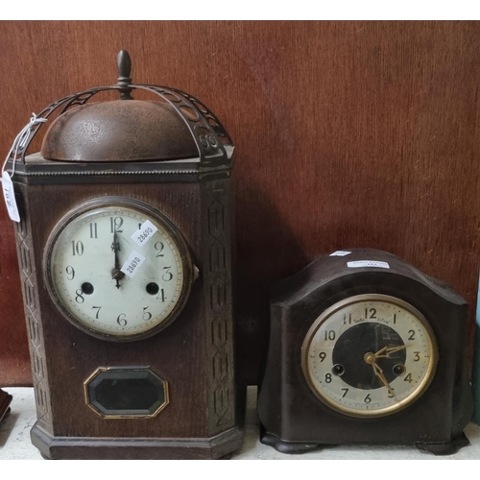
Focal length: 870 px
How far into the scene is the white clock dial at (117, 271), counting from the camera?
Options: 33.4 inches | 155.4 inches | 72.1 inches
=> 33.4 inches
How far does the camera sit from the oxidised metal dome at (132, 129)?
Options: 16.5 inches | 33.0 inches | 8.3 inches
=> 33.0 inches
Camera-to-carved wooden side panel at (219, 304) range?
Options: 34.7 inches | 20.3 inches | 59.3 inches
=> 34.7 inches
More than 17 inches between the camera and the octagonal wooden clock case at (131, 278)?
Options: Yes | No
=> Yes
